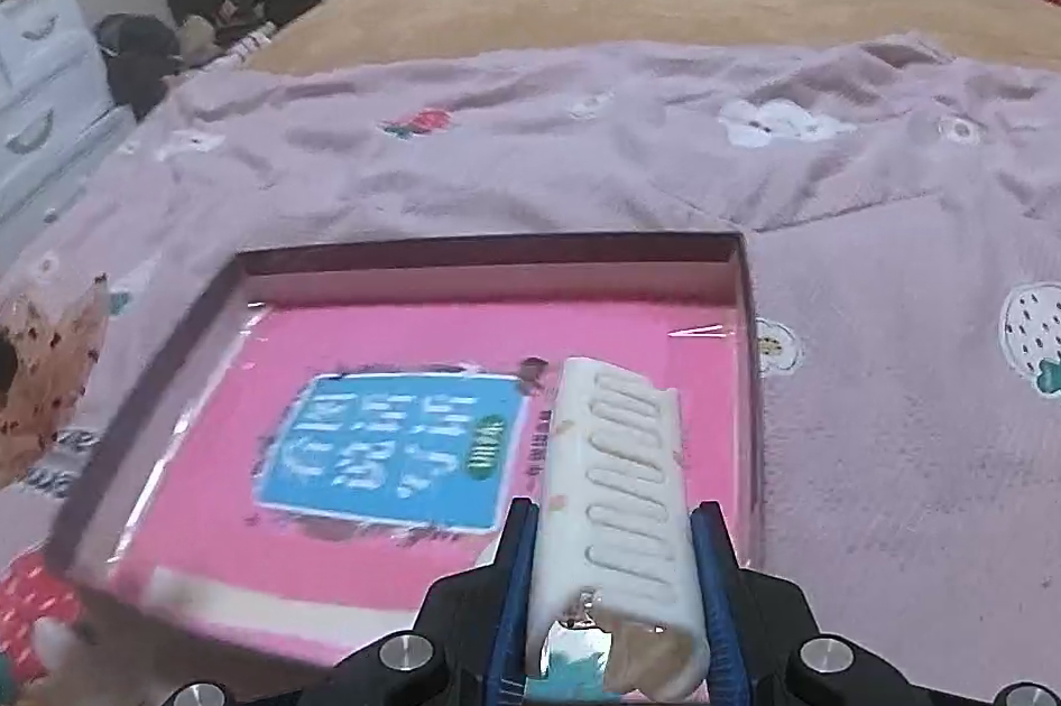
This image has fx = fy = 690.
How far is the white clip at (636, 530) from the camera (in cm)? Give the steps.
Real size ~ 2.4 cm
Edges: (539, 522), (690, 535)
Size in the image = sqrt((690 - 539)**2 + (535 - 522)**2) = 152 px
Distance from the camera = focal length * real size / size in the image = 690 * 2.4 / 152 = 10.9 cm
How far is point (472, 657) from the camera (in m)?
0.08
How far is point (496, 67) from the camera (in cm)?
59.2
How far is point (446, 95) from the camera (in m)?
0.56
